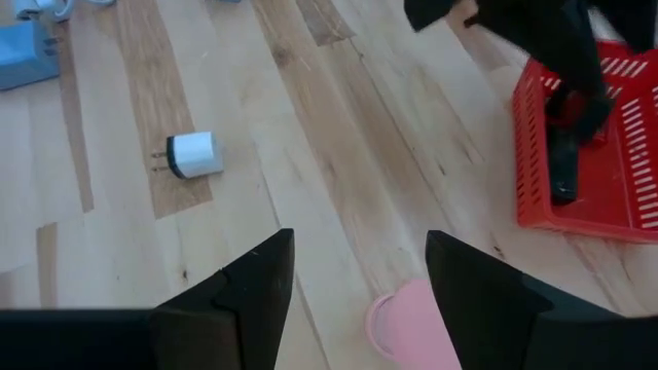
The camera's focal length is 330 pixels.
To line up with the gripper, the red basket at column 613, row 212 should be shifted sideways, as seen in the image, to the left.
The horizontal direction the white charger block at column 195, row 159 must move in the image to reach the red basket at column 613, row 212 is right.
